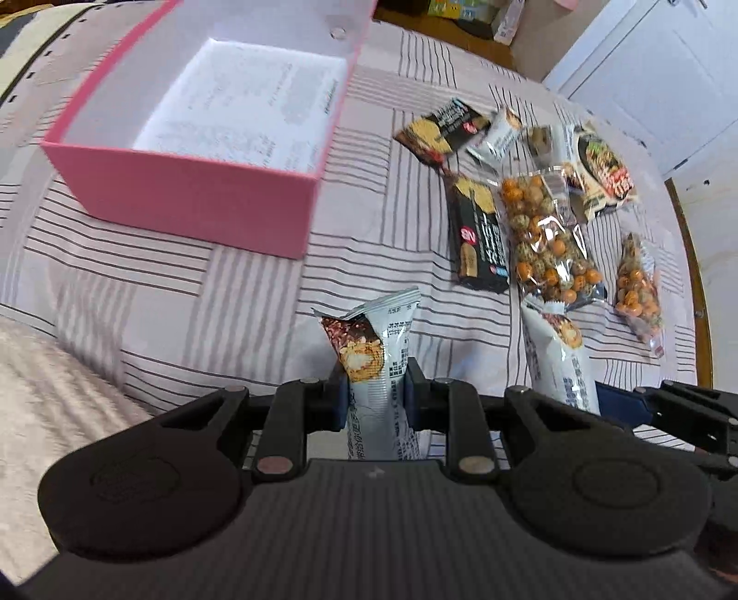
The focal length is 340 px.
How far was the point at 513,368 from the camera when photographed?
28.2 cm

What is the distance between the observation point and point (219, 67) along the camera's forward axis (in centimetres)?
31.7

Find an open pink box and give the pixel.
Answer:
(203, 139)

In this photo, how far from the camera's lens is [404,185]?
0.322 m

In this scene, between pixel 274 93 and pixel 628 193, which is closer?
pixel 274 93

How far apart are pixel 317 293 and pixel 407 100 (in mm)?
262

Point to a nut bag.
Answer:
(544, 236)

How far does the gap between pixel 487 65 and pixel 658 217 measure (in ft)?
1.310

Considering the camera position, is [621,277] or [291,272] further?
[621,277]

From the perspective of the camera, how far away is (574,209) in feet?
1.171

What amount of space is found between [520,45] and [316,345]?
70.42 inches

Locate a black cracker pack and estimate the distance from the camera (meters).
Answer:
[480, 240], 0.297 meters

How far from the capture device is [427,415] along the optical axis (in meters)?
0.103

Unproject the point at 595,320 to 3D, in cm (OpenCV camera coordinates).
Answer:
(24.5, 3.9, 32.2)

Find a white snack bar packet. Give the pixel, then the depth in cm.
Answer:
(378, 351), 13.5 cm

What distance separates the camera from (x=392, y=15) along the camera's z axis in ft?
3.981

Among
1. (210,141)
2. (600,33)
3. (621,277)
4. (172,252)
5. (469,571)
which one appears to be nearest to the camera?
(469,571)

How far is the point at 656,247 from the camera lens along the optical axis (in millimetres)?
414

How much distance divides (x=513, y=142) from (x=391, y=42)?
23.6cm

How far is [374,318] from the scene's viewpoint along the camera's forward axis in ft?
0.458

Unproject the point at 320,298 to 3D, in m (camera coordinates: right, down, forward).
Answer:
(-0.039, 0.011, 0.261)
